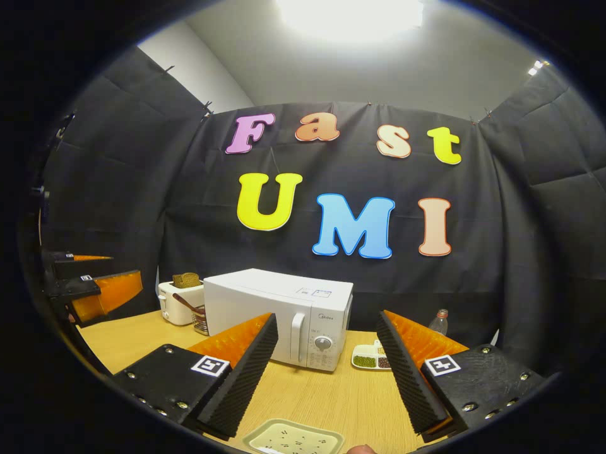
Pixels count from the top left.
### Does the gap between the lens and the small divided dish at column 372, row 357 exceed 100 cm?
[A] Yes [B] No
[B] No

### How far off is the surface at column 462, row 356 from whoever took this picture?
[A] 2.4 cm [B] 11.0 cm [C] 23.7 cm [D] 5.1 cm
[D] 5.1 cm

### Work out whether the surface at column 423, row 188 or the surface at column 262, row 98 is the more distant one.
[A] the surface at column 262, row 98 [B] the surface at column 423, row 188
[A] the surface at column 262, row 98

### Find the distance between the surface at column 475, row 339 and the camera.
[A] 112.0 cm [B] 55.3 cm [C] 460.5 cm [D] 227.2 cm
[B] 55.3 cm

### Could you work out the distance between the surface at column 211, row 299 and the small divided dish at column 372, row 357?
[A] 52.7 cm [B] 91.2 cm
[A] 52.7 cm

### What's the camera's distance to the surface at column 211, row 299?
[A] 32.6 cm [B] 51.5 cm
[B] 51.5 cm

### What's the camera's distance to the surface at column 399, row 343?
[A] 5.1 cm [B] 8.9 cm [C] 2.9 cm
[B] 8.9 cm

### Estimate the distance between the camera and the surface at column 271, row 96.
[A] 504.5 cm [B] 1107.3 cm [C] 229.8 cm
[C] 229.8 cm

